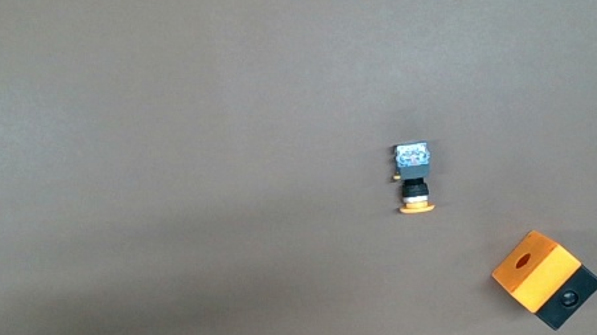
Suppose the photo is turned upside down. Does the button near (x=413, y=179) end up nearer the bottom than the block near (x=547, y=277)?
Yes

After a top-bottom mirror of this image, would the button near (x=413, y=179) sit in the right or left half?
Right

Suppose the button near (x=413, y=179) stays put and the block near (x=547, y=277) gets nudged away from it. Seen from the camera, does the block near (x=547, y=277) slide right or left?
Right

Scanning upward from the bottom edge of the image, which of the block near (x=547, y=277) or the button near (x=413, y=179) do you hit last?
The button

